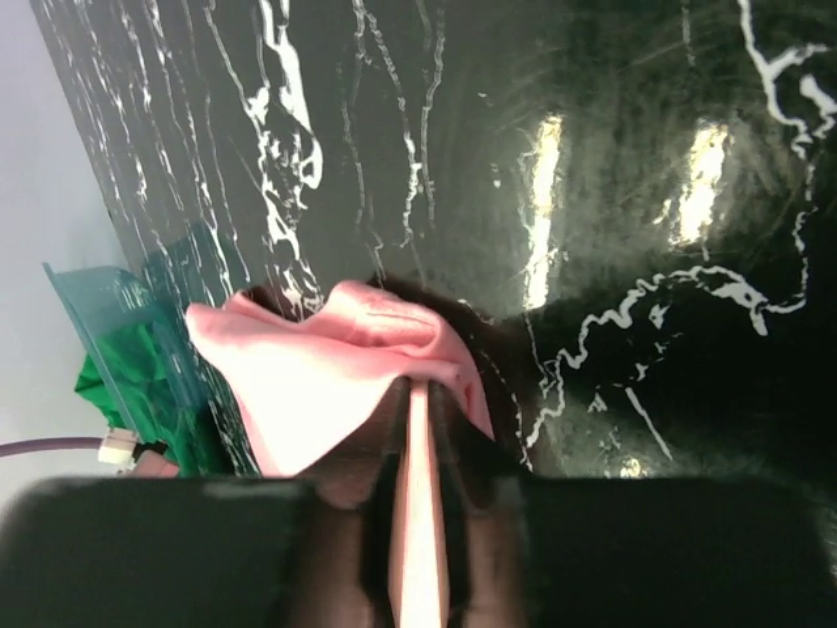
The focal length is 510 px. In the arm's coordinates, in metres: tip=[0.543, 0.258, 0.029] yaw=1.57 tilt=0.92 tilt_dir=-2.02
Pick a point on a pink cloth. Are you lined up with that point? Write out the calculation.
Pink cloth: pixel (306, 380)
Where the gripper would land if lowered straight down: (417, 386)
Gap right in the image ≈ -0.059 m
Gap up in the image ≈ -0.027 m
Image right, in the arm's axes = (cos(yaw), sin(yaw)) = (cos(1.57), sin(1.57)) = (0.001, 1.000)
Image up, in the arm's axes = (-sin(yaw), cos(yaw)) = (-1.000, 0.001)
Move = gap right * image right + gap up * image up = -0.059 * (0.001, 1.000) + (-0.027) * (-1.000, 0.001) = (0.027, -0.059) m
Goal = tip + move = (0.543, 0.258) + (0.027, -0.059) = (0.570, 0.199) m
Length of the move = sqrt(0.027^2 + (-0.059)^2) = 0.065 m
Lined up (within 0.02 m)? 0.065 >= 0.02, so no
